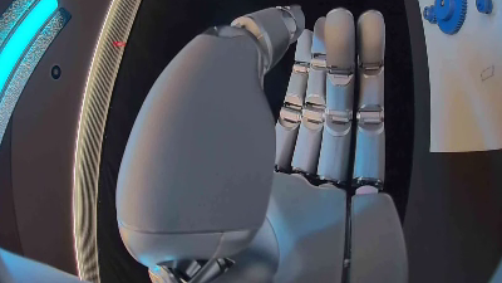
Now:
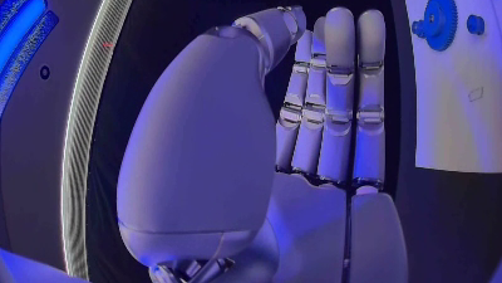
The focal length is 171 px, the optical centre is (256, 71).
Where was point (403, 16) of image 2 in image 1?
[414, 3]
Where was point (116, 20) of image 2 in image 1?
[125, 19]
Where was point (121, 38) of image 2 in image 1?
[131, 36]
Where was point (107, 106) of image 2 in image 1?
[118, 104]
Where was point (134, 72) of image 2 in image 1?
[145, 69]
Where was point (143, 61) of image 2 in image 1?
[154, 58]
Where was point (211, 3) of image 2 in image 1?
out of view
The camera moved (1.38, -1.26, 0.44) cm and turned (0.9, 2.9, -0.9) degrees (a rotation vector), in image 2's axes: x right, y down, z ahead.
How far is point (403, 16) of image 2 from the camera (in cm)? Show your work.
Same point in image 1: (414, 3)
Lens distortion: too large to triangulate
Depth by eye ≈ 25.6 cm
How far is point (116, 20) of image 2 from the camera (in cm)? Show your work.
Same point in image 1: (125, 19)
Lens distortion: too large to triangulate
Depth by eye ≈ 120.1 cm
